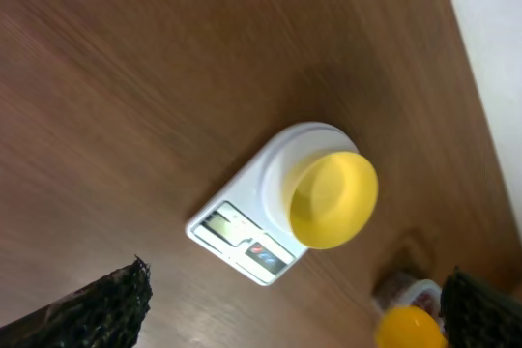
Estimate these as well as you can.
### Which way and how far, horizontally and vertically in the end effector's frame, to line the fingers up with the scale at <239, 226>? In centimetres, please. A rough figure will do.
7 cm to the left, then 15 cm down.

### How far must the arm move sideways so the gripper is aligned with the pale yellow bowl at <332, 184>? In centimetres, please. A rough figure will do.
4 cm to the right.

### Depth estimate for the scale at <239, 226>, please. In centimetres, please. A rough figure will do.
38 cm.

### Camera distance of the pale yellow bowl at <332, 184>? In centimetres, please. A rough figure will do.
40 cm.

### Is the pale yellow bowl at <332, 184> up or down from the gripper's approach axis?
Down.

